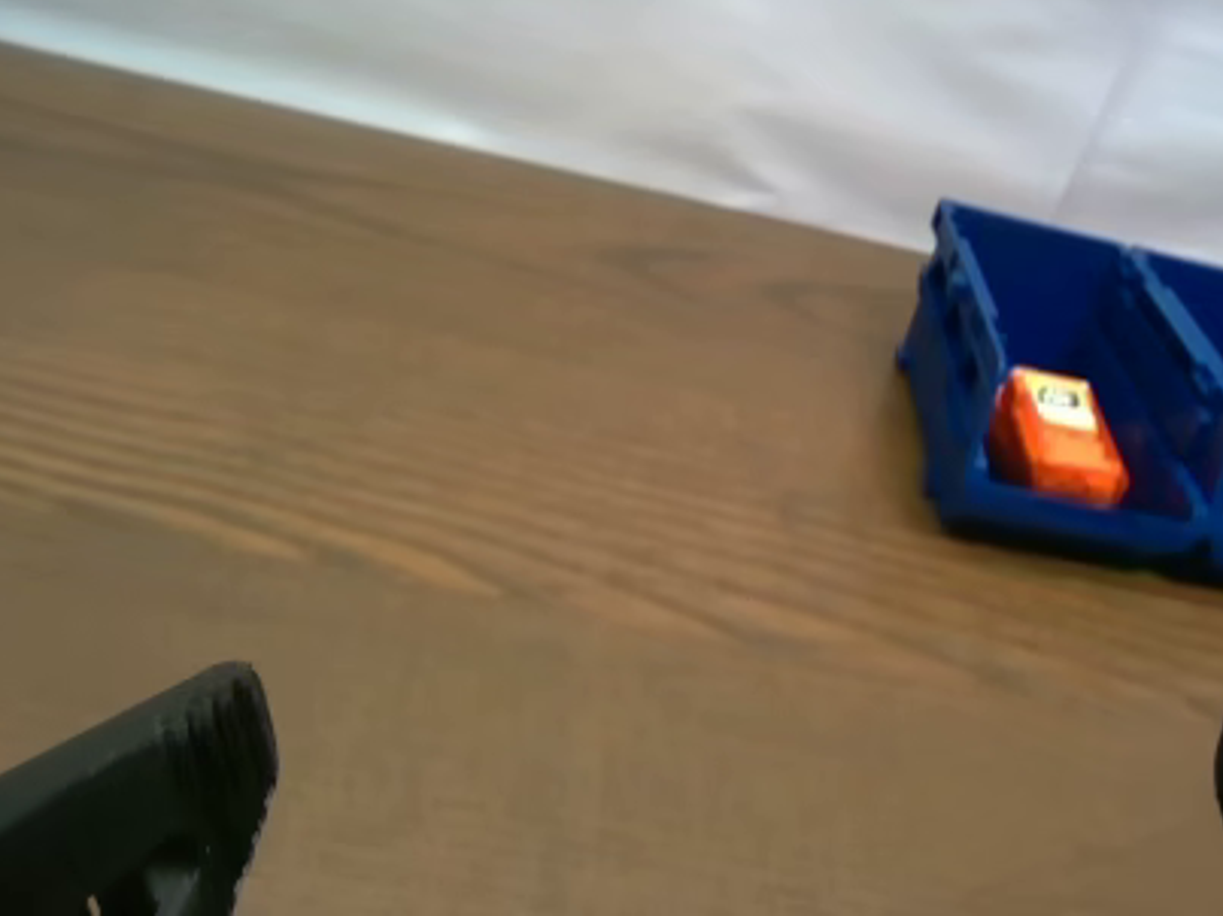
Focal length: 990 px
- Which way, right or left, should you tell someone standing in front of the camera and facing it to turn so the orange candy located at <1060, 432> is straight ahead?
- left
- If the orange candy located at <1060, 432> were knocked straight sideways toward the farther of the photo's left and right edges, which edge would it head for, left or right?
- left
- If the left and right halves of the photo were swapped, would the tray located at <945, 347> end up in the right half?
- no
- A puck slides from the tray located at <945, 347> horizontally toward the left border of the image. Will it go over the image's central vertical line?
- yes
